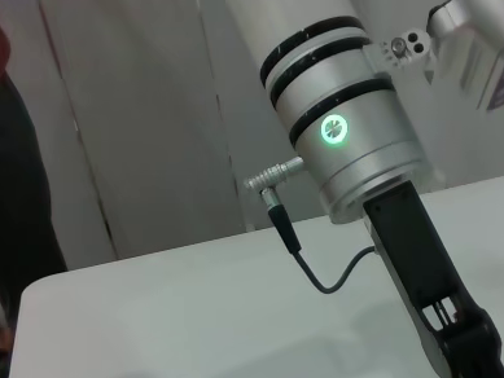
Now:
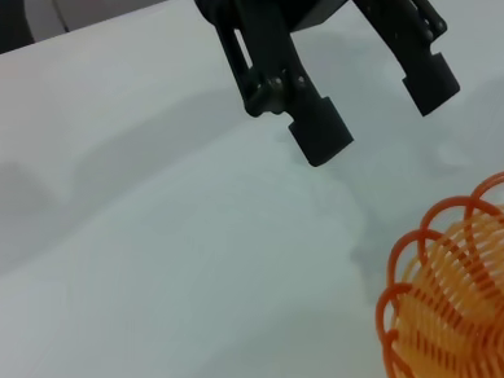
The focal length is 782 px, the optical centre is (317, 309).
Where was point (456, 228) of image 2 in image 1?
out of view
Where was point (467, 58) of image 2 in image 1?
hidden
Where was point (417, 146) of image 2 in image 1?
out of view
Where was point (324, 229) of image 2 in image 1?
out of view
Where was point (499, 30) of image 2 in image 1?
[503, 296]
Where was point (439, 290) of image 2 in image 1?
out of view
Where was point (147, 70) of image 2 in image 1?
[202, 296]
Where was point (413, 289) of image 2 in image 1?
out of view
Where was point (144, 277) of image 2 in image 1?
out of view
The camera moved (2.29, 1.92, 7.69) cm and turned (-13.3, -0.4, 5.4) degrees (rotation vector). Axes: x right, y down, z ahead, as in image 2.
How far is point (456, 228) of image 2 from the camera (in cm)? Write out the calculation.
Match in image 1: out of view, so can't triangulate
Estimated depth ≈ 31.2 cm
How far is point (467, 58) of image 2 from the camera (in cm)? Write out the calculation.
Match in image 1: hidden, so can't triangulate
Estimated depth ≈ 51.3 cm
